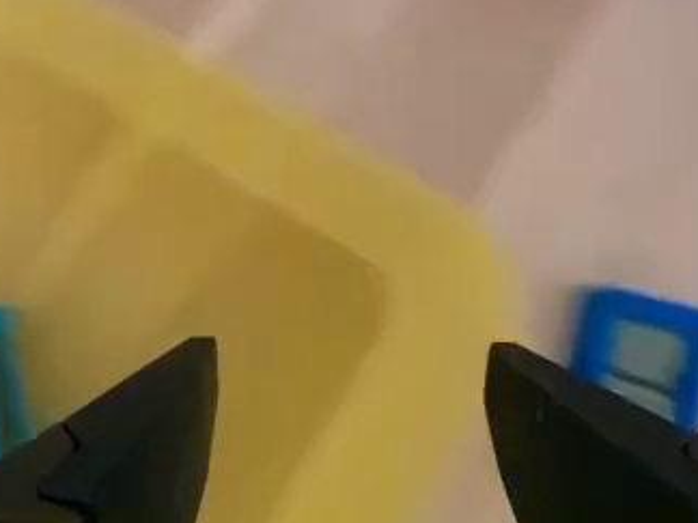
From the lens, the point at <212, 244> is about 19.0 centimeters away.
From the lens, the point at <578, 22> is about 20.8 centimeters away.
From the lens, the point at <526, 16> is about 20.6 centimeters away.
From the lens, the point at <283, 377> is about 19.1 centimeters away.
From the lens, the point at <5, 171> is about 18.3 centimeters away.
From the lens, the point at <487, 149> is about 20.2 centimeters away.
